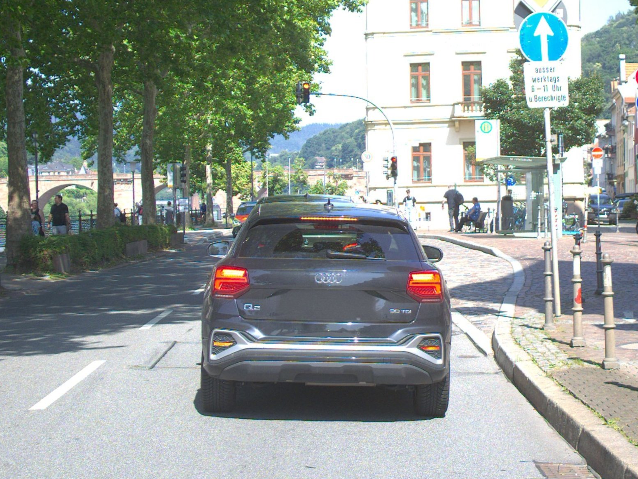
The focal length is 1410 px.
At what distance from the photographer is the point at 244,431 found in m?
9.42

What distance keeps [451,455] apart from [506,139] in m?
38.4

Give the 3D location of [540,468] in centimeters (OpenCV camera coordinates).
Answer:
(130, 134, 828)

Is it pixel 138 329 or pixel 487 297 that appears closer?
pixel 138 329

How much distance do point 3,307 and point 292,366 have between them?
13.8 m

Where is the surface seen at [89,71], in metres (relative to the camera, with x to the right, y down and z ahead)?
(-7.38, -5.36, 45.49)

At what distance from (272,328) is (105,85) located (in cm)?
3721

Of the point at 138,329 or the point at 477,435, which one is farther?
the point at 138,329

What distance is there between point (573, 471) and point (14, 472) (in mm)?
3275

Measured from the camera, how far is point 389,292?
9.49 m

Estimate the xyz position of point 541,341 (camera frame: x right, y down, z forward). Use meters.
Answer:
(2.13, 0.97, 13.45)

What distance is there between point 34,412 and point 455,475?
145 inches

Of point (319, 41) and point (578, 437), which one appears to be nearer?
point (578, 437)

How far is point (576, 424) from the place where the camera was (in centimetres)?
930

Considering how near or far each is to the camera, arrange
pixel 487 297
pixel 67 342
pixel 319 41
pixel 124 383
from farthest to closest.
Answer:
pixel 319 41 > pixel 487 297 > pixel 67 342 > pixel 124 383

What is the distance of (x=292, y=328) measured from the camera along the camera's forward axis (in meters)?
9.48

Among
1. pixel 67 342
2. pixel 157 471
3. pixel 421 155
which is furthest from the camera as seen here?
pixel 421 155

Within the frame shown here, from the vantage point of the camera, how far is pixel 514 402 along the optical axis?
11.0 meters

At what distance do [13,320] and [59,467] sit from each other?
447 inches

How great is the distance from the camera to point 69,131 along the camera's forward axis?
2070 inches

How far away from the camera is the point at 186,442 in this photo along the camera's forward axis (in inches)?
357

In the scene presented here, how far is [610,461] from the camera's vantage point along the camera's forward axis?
321 inches

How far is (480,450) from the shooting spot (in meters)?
9.03
